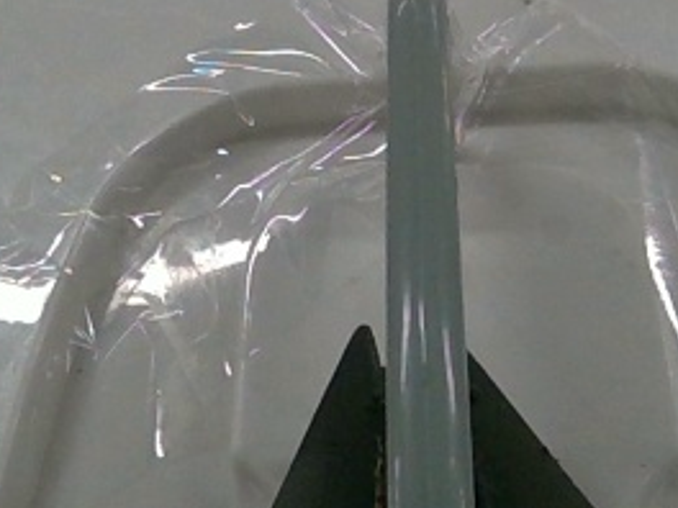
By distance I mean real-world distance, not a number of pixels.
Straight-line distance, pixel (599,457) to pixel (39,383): 2.5 inches.
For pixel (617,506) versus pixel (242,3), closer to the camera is pixel (617,506).
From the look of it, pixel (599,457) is 4.3 inches from the camera.
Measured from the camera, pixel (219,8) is 6.0 inches away.
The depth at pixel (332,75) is 5.6 inches.
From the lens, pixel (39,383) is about 4.7 inches away.
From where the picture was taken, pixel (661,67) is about 5.3 inches away.
